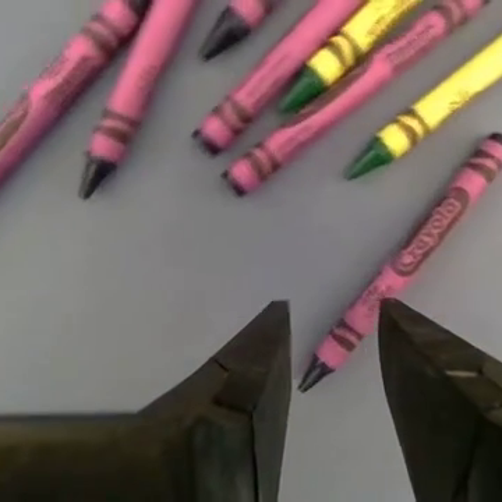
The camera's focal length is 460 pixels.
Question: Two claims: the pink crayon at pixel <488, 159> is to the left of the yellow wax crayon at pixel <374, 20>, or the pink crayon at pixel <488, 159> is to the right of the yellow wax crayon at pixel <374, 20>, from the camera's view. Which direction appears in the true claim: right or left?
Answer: Right.

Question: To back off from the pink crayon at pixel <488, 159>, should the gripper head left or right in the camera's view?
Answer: Left.

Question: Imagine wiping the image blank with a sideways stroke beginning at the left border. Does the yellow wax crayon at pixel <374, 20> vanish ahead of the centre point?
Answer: No.

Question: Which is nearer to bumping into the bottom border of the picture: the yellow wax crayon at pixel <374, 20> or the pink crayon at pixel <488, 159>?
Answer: The pink crayon.

